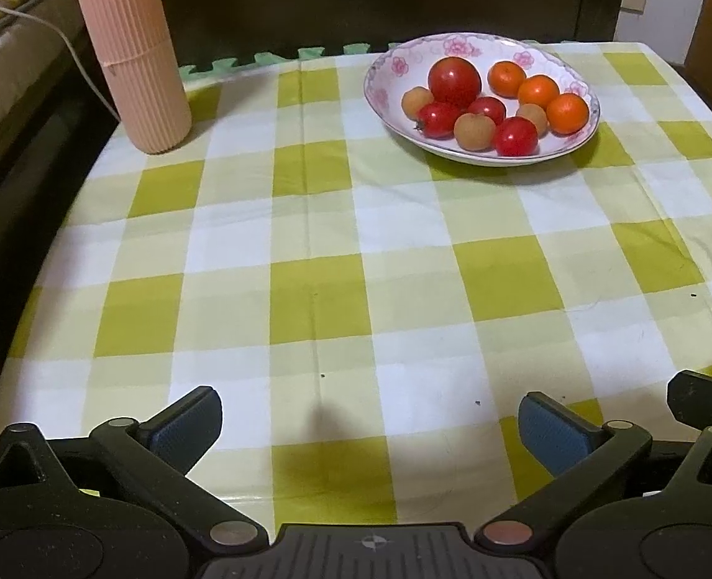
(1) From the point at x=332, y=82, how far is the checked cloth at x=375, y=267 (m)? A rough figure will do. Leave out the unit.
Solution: 0.21
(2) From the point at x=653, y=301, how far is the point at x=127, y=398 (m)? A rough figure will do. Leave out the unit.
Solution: 0.32
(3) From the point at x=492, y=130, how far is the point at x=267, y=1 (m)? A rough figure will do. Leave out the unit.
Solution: 0.27
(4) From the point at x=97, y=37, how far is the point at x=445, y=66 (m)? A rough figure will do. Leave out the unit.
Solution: 0.26
